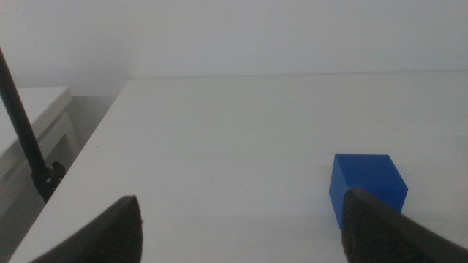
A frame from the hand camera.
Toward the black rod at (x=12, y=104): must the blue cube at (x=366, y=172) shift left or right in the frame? Left.
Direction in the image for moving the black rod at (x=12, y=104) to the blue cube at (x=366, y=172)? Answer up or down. Down.
